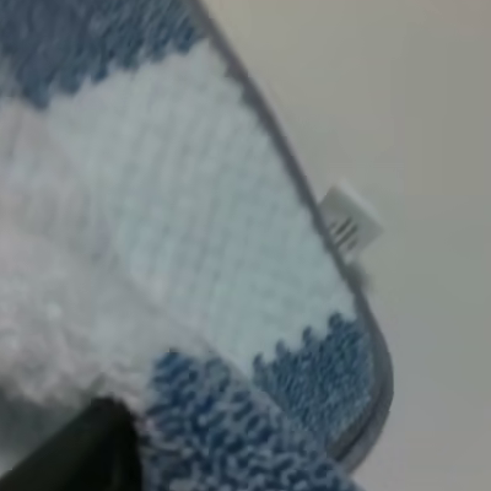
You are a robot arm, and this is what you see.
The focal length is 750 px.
**Which direction of camera yaw, left or right, would take the small white label at (x=347, y=224) farther from the middle of the image?
a) left b) right**
a

**Imagine wiping the image blank with a sideways stroke beginning at the left border. Does the small white label at (x=347, y=224) vanish ahead of the centre point?
a) yes b) no**
b

